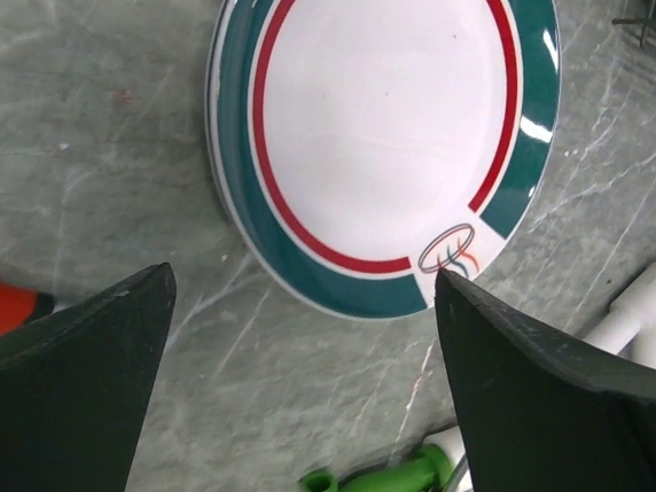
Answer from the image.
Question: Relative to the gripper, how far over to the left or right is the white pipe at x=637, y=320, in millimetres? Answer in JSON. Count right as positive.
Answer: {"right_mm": 264}

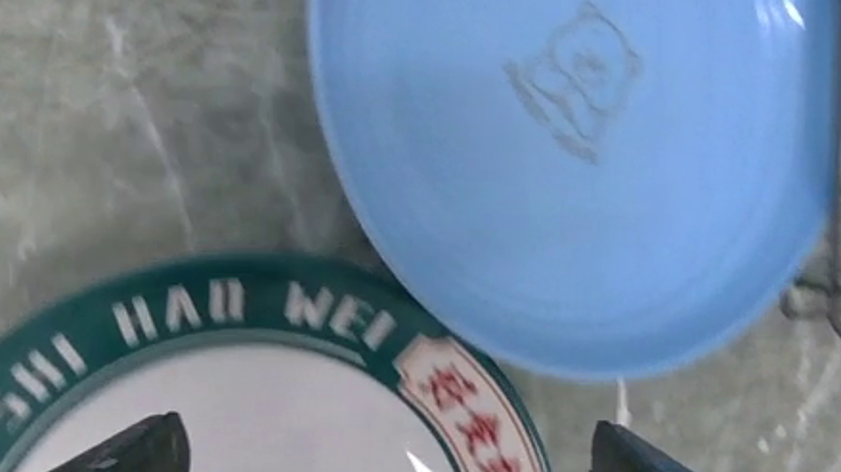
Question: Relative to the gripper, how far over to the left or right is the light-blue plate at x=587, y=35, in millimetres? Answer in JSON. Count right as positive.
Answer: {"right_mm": 59}

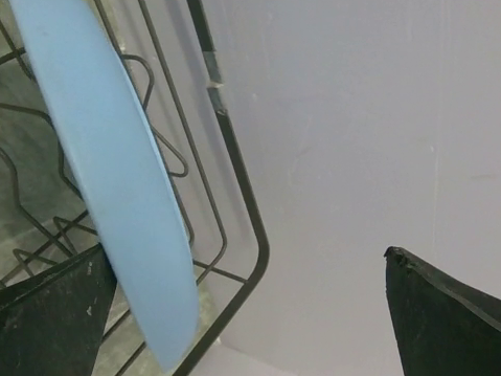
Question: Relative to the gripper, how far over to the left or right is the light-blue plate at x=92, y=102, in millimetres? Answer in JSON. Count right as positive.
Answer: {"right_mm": -42}

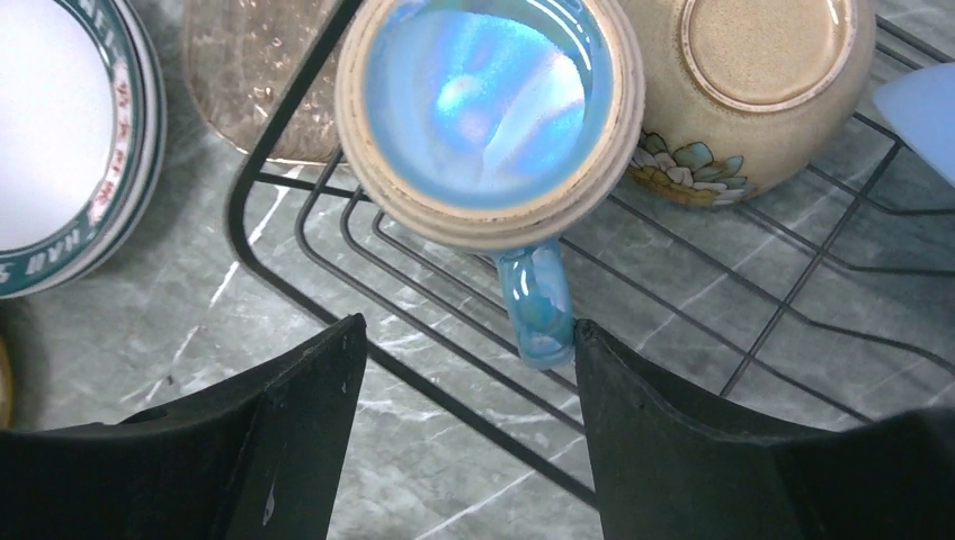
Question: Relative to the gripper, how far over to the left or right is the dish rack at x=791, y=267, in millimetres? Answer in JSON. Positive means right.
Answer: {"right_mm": 164}

